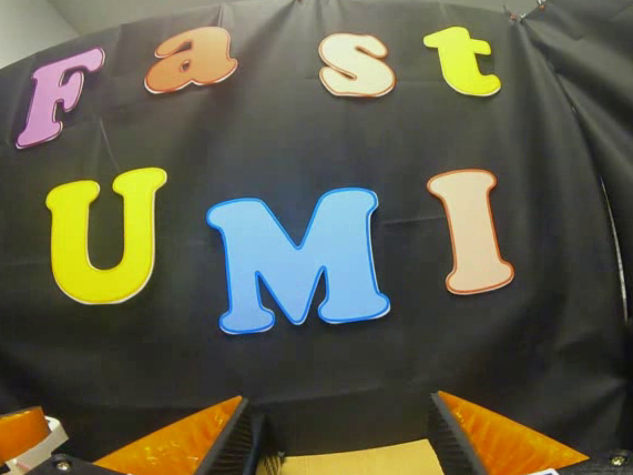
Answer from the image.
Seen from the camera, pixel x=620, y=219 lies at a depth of 61.1 cm.
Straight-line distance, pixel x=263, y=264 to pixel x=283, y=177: 19.4 cm.
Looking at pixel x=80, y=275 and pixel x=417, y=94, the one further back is pixel x=417, y=94.
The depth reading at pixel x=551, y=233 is 67.9 cm.
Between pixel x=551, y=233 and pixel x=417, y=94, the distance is 47.1 cm.
